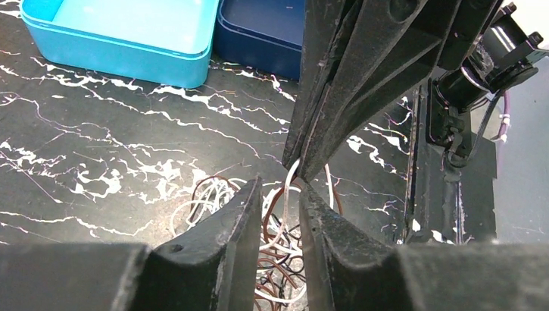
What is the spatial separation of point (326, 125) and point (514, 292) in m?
0.098

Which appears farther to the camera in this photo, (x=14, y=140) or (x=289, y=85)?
(x=289, y=85)

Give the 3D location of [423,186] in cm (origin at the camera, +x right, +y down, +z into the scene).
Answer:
(19.2, 3.9, 41.5)

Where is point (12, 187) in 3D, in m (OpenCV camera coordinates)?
(-0.237, 0.029, 0.300)

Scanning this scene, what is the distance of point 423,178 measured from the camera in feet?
1.379

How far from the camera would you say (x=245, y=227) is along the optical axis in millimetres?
94

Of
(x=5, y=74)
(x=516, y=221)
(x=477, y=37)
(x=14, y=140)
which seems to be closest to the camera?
(x=477, y=37)

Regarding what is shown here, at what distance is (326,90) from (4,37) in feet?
1.347

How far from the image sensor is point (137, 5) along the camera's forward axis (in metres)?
0.424

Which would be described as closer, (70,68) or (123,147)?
(123,147)

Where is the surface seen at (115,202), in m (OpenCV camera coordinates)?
(-0.152, 0.045, 0.317)

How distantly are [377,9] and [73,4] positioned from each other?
17.02 inches

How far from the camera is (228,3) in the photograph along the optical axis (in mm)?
459

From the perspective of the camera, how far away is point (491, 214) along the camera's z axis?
0.422m

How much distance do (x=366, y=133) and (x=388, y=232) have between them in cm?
12.9

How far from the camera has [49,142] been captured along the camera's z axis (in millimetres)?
326

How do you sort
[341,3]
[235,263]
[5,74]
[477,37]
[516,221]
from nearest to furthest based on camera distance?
[235,263], [341,3], [477,37], [5,74], [516,221]

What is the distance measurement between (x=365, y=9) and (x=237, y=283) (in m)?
0.086

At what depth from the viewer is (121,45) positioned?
33.3cm

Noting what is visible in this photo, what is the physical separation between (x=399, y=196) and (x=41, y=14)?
17.93 inches

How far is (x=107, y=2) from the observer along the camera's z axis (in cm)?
41.4

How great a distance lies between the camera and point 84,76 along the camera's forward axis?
14.36 inches

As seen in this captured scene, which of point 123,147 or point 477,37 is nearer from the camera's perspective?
point 477,37
